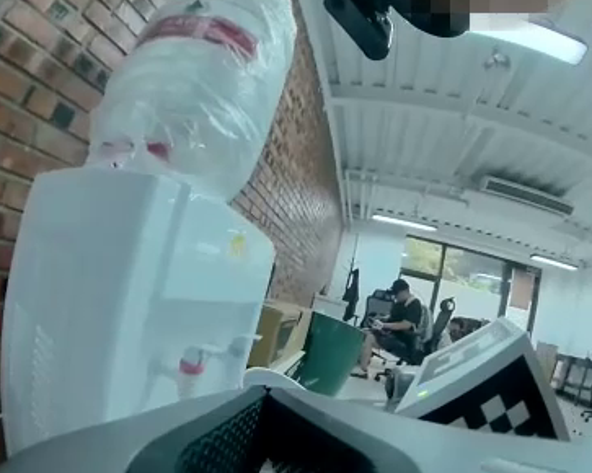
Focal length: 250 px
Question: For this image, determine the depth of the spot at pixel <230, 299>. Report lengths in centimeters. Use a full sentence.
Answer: The estimated depth of the spot at pixel <230, 299> from the camera is 28.4 cm.

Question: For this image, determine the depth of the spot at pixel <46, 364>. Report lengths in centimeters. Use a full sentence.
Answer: The estimated depth of the spot at pixel <46, 364> from the camera is 14.9 cm.

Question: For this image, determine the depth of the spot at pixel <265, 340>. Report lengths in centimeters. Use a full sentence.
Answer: The estimated depth of the spot at pixel <265, 340> from the camera is 77.2 cm.

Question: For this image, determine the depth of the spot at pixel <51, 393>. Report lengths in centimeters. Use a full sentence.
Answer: The estimated depth of the spot at pixel <51, 393> from the camera is 14.1 cm.

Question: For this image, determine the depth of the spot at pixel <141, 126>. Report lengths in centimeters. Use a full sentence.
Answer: The estimated depth of the spot at pixel <141, 126> from the camera is 23.2 cm.

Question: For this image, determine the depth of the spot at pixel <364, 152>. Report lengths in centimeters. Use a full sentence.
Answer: The estimated depth of the spot at pixel <364, 152> from the camera is 346.8 cm.

